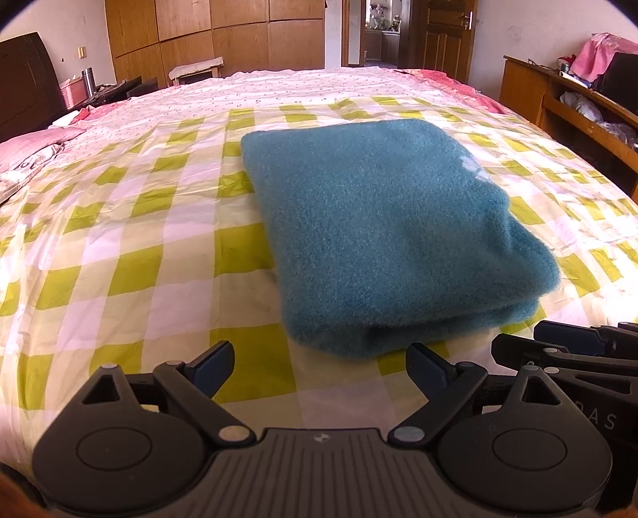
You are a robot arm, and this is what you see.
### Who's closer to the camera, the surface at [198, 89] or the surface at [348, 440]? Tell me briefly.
The surface at [348, 440], by the look of it.

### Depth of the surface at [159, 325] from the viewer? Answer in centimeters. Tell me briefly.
The surface at [159, 325] sits about 20.6 centimeters away.

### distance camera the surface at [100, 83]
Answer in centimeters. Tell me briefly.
Roughly 135.7 centimeters.

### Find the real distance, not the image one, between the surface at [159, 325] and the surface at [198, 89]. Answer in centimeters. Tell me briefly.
Somewhere around 103.3 centimeters.

